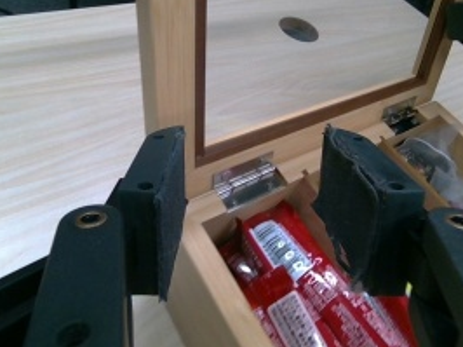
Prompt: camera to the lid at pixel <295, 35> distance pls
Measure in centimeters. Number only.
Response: 18.4

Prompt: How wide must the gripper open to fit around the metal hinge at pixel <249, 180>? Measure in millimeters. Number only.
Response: 18

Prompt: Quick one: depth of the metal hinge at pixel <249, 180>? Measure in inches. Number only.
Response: 7.6

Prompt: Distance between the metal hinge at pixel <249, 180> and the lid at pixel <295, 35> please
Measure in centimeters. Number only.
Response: 7.5

